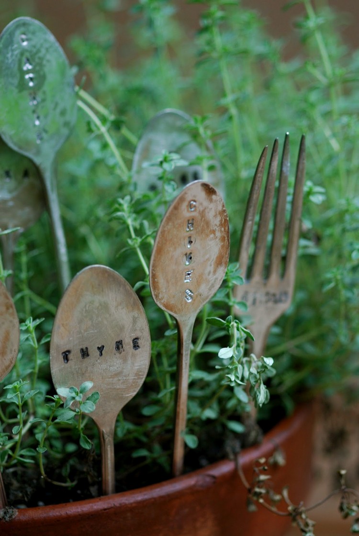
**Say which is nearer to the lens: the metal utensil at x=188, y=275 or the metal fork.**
The metal utensil

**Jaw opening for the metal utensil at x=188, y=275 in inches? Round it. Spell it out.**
One inch

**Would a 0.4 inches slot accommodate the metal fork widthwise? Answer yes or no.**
No

